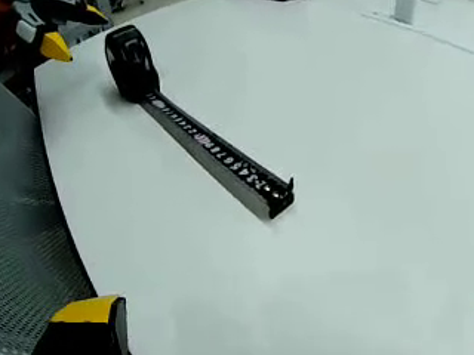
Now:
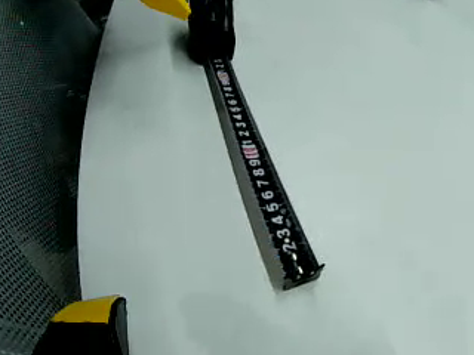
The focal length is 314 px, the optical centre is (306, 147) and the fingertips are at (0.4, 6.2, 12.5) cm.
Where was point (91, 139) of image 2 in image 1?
[62, 180]
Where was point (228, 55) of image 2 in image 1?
[156, 87]
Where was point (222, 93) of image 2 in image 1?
[164, 114]
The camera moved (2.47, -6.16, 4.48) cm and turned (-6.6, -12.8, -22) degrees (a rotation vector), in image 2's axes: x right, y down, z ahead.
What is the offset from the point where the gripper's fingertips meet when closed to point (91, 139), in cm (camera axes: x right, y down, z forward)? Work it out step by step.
Match in image 1: (62, 180)
Lens distortion: too large to triangulate
Depth by eye ≈ 22.6 cm
Right of the camera ≈ -18.6 cm
Down from the camera ≈ -0.7 cm
Offset = (right, down, depth) − fingertips = (-18.6, -0.7, 22.6) − (0.4, 6.2, 12.5) = (-19.0, -6.9, 10.1) cm
Between the fingers? no
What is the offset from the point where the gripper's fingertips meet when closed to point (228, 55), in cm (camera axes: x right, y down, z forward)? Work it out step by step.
Match in image 1: (156, 87)
Lens distortion: too large to triangulate
Depth by eye ≈ 30.8 cm
Right of the camera ≈ -8.0 cm
Down from the camera ≈ -9.6 cm
Offset = (right, down, depth) − fingertips = (-8.0, -9.6, 30.8) − (0.4, 6.2, 12.5) = (-8.4, -15.8, 18.3) cm
Between the fingers? no
